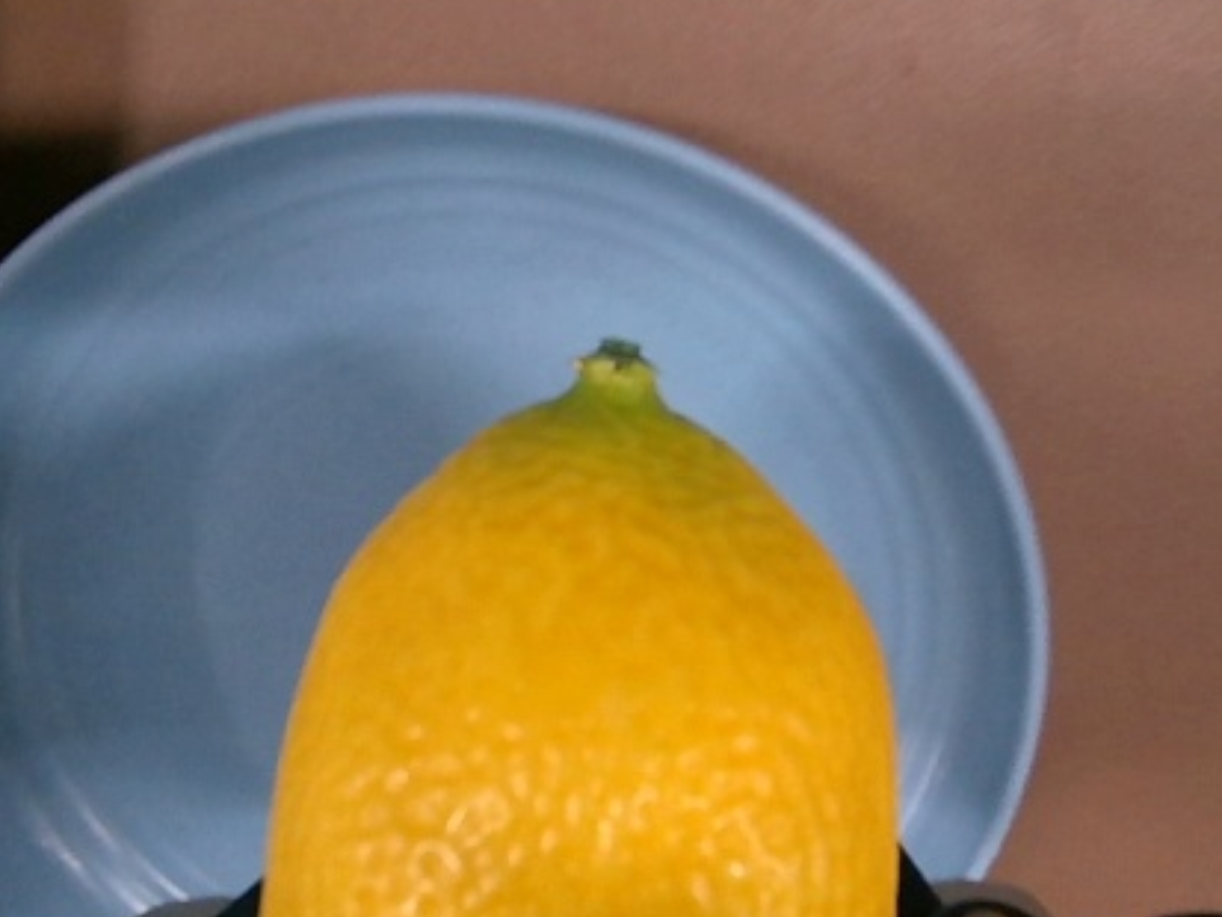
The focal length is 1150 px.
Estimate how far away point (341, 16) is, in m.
0.187
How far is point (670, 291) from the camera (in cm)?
19.0
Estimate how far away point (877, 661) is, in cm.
11.3
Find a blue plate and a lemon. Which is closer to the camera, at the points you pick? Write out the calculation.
Blue plate: at (152, 439), depth: about 19.6 cm
Lemon: at (584, 838), depth: about 8.7 cm
Depths: 8.7 < 19.6
Closer: lemon
